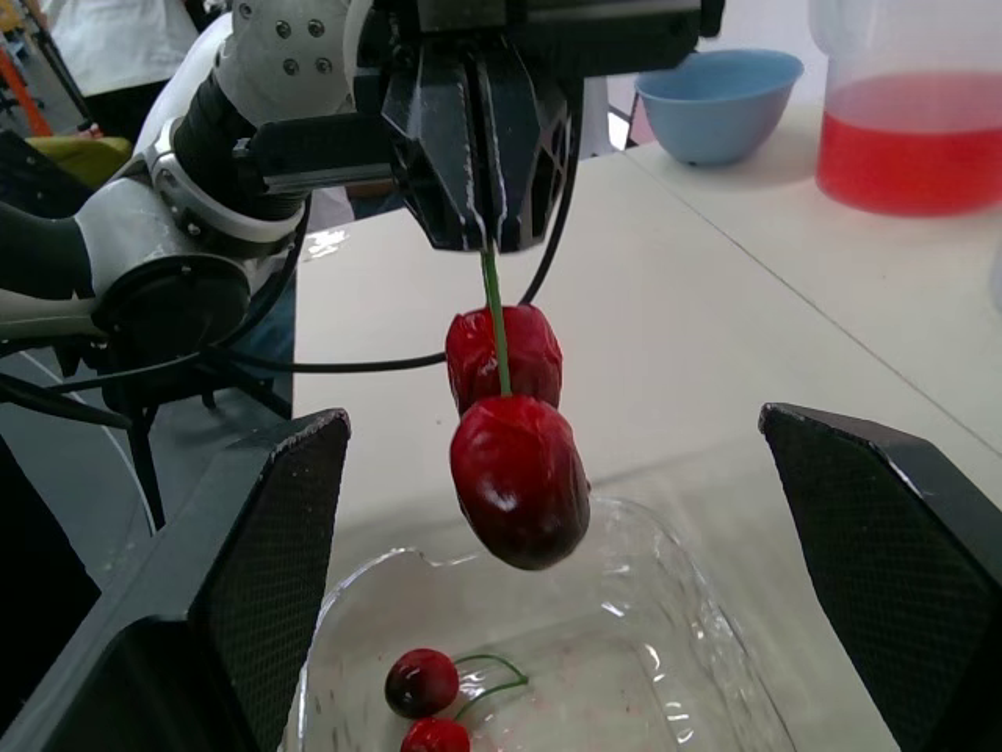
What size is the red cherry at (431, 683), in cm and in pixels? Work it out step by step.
Actual span ~ 3.1 cm
Endpoints: (385, 683), (457, 683)
Span in pixels = 457 - 385 = 72 px
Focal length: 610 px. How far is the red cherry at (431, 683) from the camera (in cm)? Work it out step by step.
Distance = focal length * actual span / span in pixels = 610 * 3.1 / 72 = 26.3 cm
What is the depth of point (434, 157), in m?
0.10
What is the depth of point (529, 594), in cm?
30.6
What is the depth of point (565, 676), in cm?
27.4
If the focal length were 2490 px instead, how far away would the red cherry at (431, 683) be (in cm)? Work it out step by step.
Distance = focal length * actual span / span in pixels = 2490 * 3.1 / 72 = 107.2 cm
